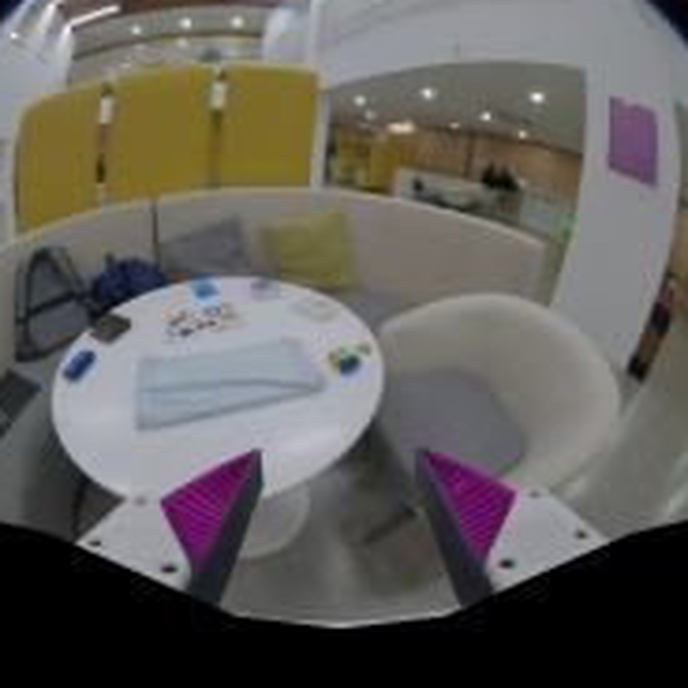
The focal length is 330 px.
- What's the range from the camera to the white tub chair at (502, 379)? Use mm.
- 1002 millimetres
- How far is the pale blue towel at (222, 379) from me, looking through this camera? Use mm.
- 618 millimetres
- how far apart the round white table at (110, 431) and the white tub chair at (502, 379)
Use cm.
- 109.8 centimetres
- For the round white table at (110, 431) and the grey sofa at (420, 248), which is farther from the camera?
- the grey sofa
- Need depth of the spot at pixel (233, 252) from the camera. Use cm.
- 148.9 centimetres
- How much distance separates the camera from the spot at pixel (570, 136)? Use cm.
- 455.3 centimetres
